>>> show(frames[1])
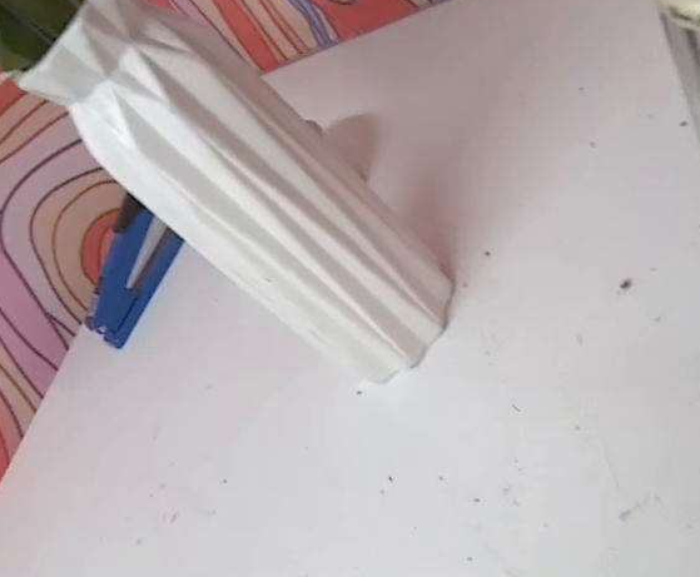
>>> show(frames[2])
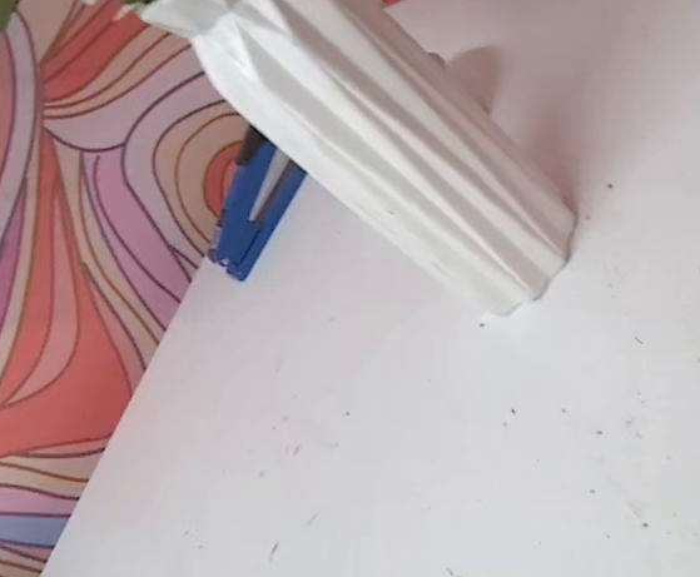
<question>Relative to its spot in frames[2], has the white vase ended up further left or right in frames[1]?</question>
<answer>left</answer>
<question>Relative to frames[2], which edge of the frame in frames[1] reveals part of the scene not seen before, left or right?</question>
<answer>right</answer>
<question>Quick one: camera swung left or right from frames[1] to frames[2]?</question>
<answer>left</answer>
